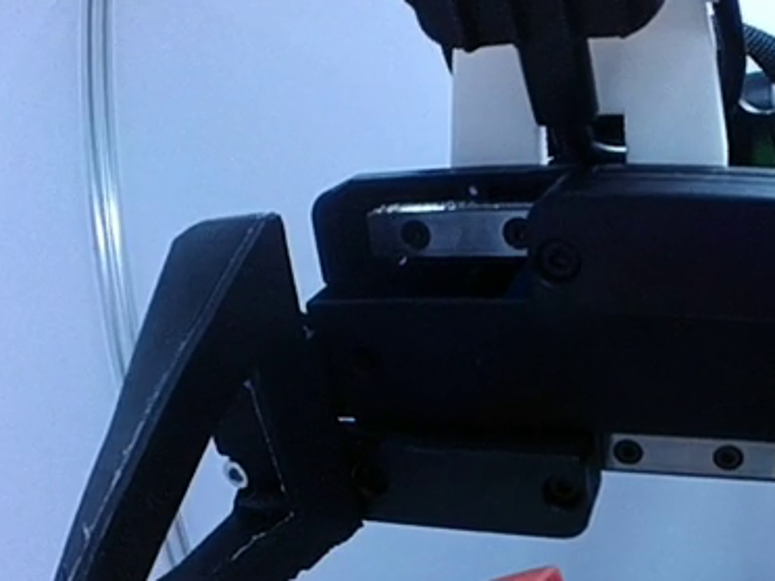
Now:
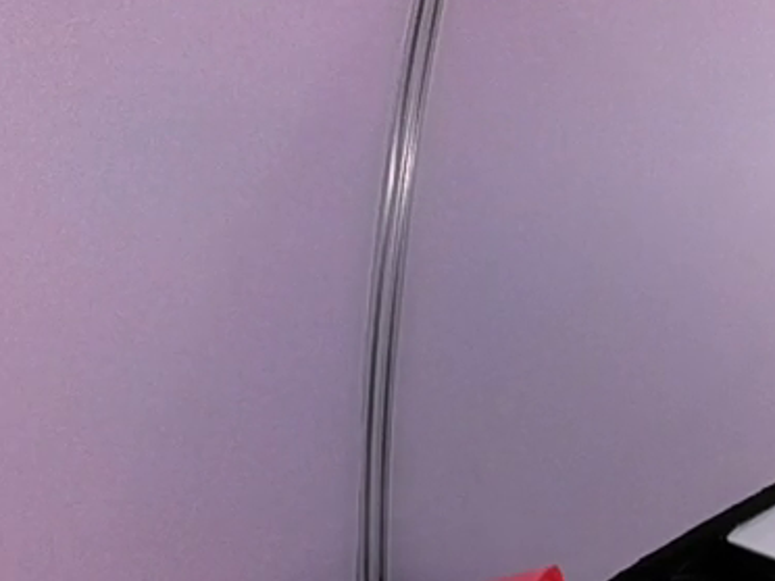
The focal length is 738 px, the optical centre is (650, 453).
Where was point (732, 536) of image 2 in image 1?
moved
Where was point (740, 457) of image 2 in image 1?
hidden
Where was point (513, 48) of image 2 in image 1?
[185, 70]
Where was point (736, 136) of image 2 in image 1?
[423, 93]
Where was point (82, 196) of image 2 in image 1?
out of view
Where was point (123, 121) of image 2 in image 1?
out of view
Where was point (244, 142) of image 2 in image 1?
out of view
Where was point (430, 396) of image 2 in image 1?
hidden
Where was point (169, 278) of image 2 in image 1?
out of view
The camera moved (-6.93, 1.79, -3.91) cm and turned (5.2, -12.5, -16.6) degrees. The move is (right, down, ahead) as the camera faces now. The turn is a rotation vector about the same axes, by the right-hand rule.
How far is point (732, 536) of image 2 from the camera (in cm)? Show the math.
Same point in image 1: it moved, so can't triangulate
Depth ≈ 24.5 cm
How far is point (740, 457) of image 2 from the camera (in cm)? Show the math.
Same point in image 1: hidden, so can't triangulate
Depth ≈ 79.3 cm
